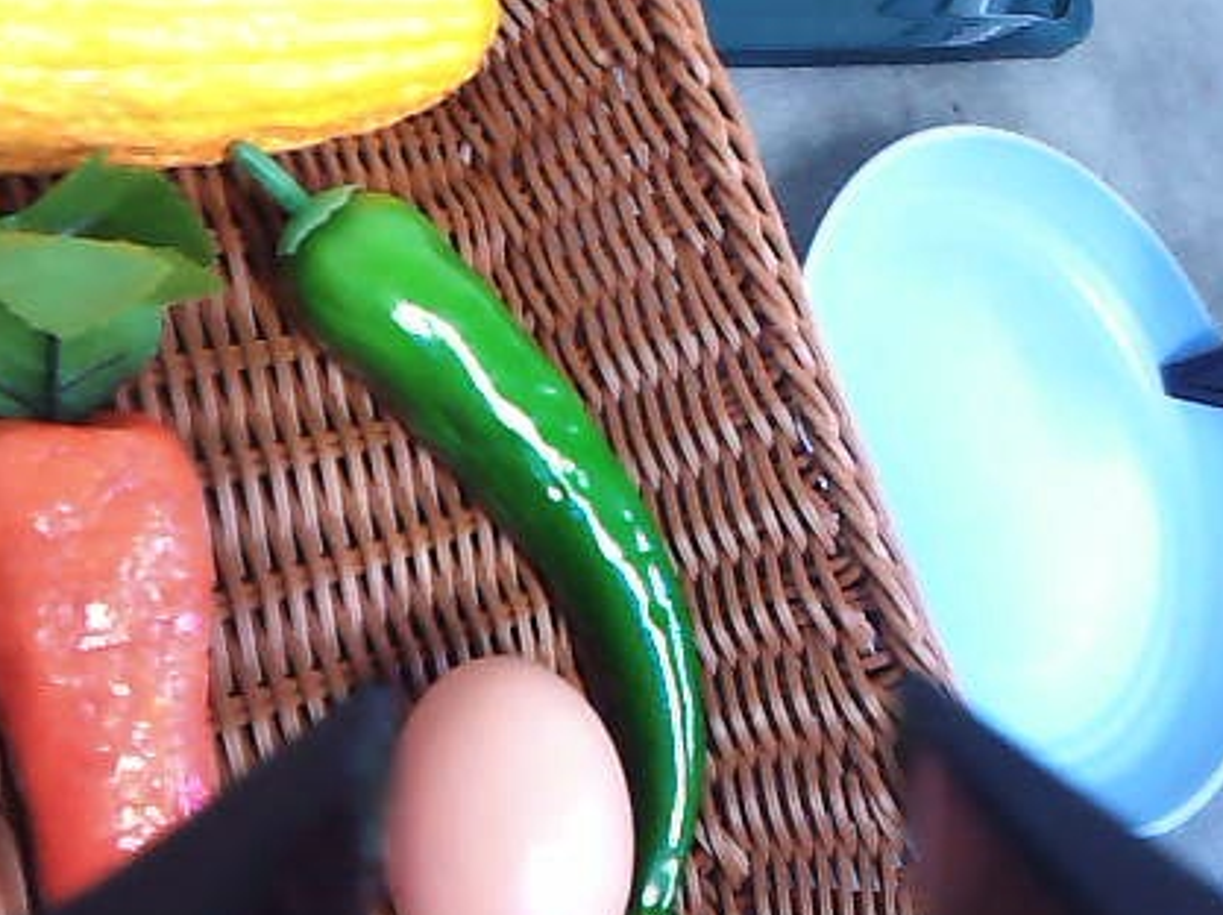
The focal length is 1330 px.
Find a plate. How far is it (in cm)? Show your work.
Position in the image: (1083, 523)
Edge pixels: (942, 130), (1198, 808)
Apparent size = √((1198 − 942)² + (808 − 130)²) = 725 px
Actual size ≈ 20.9 cm
Distance = focal length × actual size ÷ apparent size = 1330 × 20.9 ÷ 725 = 38.3 cm
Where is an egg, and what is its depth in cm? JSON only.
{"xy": [511, 805], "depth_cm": 23.0}
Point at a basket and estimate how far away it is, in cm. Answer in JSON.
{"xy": [596, 174], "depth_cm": 29.4}
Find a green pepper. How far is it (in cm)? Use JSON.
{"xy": [385, 291], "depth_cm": 24.8}
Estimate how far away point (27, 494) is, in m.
0.196
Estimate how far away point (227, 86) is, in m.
0.232
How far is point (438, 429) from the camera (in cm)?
26.1
